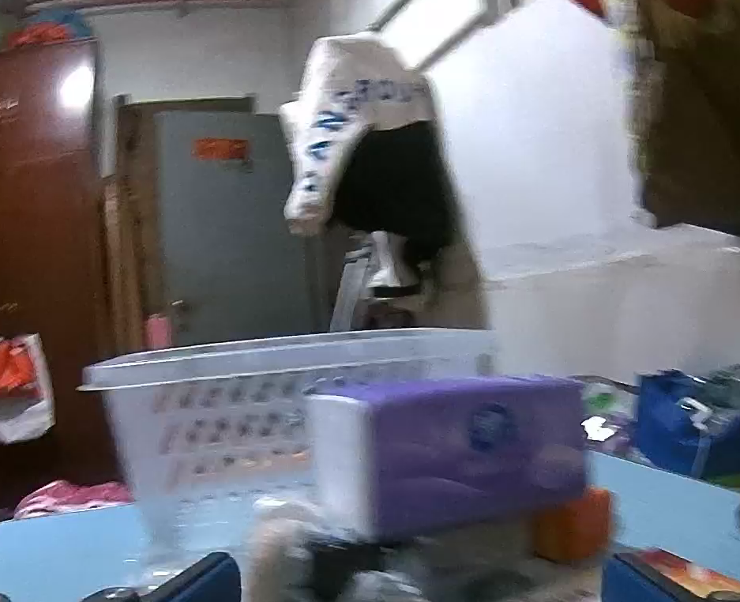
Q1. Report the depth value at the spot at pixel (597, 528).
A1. 30.3 centimeters

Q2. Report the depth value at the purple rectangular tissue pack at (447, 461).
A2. 25.2 centimeters

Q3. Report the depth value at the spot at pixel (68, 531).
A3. 39.7 centimeters

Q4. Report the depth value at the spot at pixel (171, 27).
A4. 293.9 centimeters

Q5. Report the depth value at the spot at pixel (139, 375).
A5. 33.4 centimeters

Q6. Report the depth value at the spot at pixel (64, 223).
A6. 224.0 centimeters

